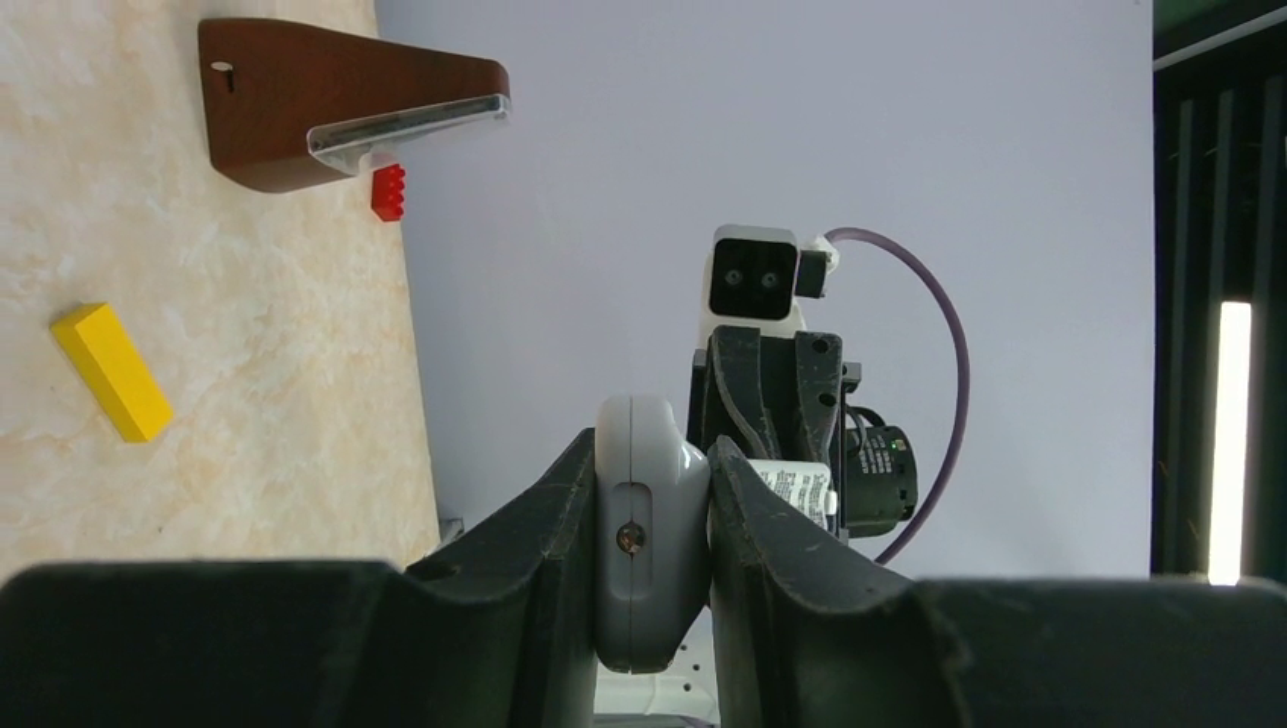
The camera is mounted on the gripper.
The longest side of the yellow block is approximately 8 cm.
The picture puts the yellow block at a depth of 33 cm.
